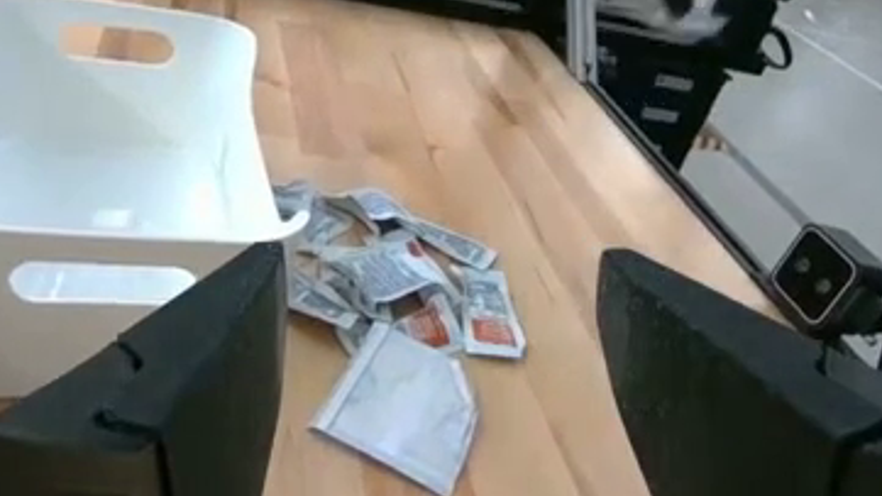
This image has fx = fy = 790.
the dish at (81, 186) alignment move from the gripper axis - left 0.16 m; down 0.10 m
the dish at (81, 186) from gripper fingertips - 0.33 m
